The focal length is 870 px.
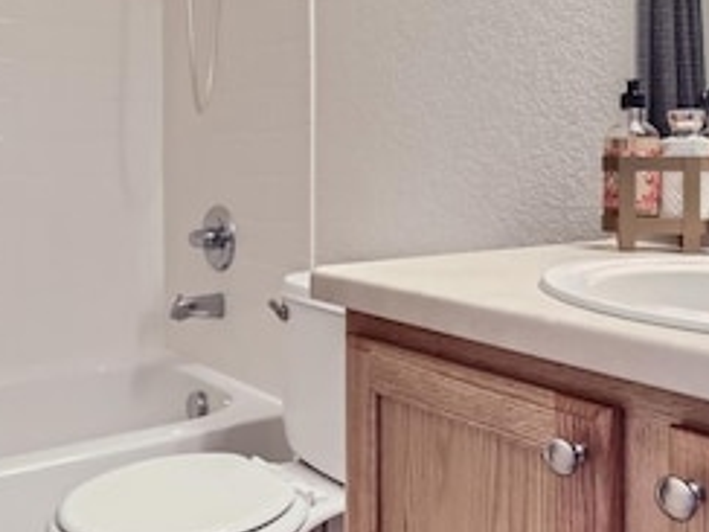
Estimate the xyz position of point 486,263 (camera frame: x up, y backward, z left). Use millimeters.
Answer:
(9, -1053, -154)

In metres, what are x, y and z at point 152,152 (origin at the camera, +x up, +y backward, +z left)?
(0.32, -2.35, 0.56)

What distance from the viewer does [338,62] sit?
5.55 feet

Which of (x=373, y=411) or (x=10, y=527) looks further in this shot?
(x=10, y=527)

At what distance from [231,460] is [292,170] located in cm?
66

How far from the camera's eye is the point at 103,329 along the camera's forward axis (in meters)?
2.31

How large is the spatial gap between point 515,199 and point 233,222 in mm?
886

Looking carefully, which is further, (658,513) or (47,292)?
(47,292)

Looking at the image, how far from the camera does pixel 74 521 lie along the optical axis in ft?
4.12

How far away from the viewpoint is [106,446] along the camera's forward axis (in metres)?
1.68

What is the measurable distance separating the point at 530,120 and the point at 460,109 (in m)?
0.14

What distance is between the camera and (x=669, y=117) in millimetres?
1174

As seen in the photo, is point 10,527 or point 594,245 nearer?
point 594,245

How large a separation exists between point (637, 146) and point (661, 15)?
0.81 feet

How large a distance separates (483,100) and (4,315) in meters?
1.36

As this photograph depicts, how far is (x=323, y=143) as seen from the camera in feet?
5.78

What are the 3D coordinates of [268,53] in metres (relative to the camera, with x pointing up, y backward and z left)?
(0.48, -1.90, 0.19)

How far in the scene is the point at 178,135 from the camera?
2285mm

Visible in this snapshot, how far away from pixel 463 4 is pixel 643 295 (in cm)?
65

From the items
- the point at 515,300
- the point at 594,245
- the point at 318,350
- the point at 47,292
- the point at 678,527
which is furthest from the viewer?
the point at 47,292

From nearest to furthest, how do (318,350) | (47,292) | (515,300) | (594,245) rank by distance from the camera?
(515,300) → (594,245) → (318,350) → (47,292)

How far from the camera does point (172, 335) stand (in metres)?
2.38

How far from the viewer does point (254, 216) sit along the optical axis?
2006 mm
